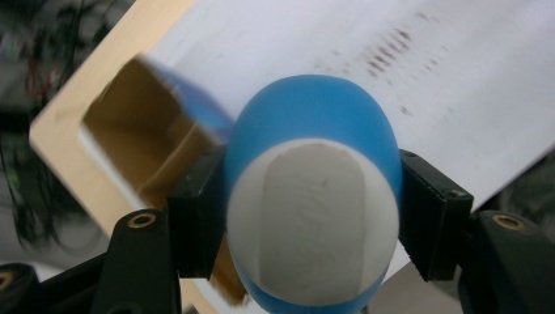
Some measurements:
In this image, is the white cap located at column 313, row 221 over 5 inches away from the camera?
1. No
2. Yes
1.

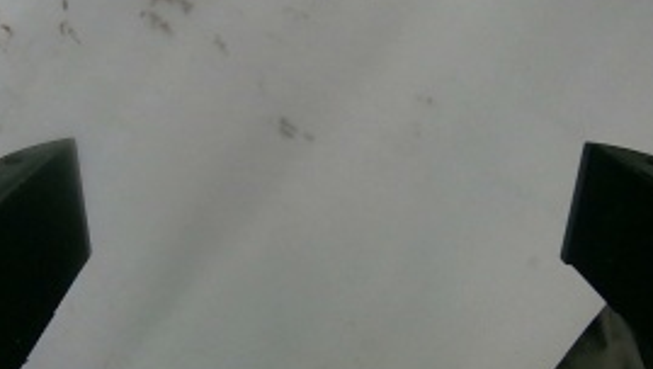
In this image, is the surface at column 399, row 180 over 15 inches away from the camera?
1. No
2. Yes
1.

